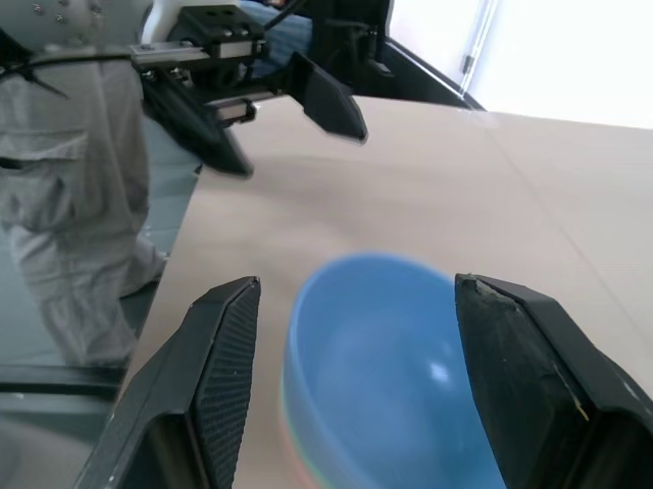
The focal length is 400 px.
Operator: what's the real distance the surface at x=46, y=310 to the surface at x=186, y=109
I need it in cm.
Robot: 68.6 cm
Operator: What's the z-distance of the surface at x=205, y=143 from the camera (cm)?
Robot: The depth is 19.6 cm.
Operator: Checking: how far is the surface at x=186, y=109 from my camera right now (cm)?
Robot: Approximately 19.9 cm.
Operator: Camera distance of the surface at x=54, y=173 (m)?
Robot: The depth is 0.543 m.
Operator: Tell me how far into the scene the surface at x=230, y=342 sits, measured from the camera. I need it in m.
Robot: Around 0.074 m.
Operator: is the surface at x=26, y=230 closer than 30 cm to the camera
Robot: nope
